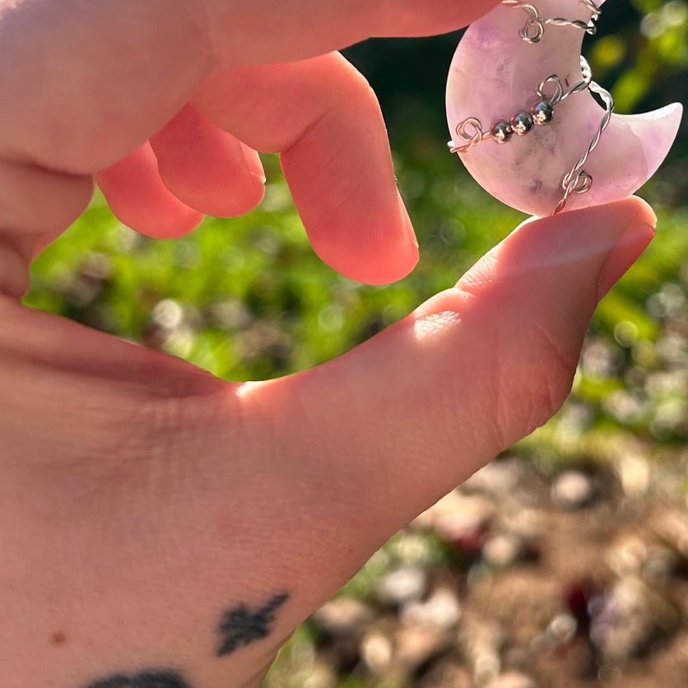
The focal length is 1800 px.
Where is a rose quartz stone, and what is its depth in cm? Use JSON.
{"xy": [576, 118], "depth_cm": 22.7}
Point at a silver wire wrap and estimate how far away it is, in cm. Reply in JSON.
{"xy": [534, 33], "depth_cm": 22.5}
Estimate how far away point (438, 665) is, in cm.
33.2
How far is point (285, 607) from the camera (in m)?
0.21
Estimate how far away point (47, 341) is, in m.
0.20
